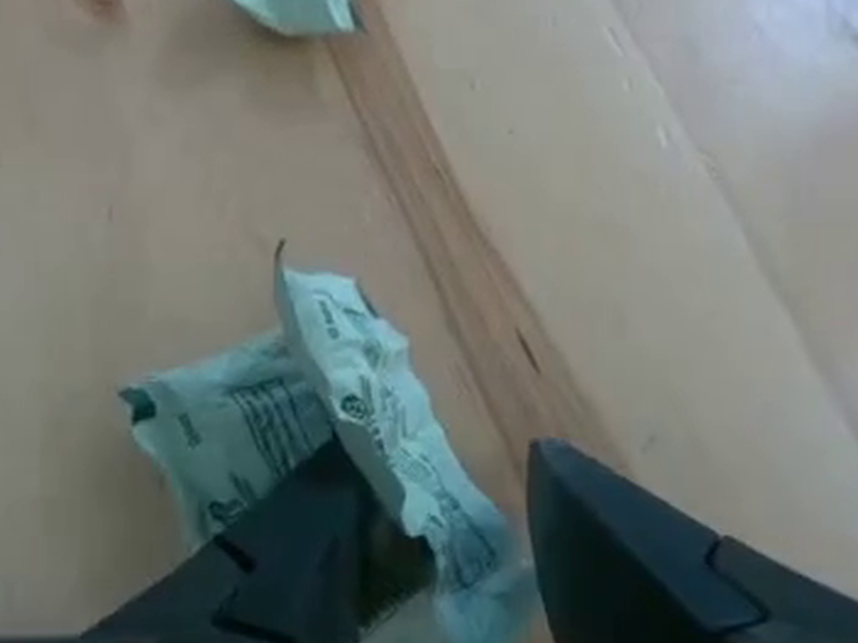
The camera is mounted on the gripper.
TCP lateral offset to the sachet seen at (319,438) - left 19 millimeters
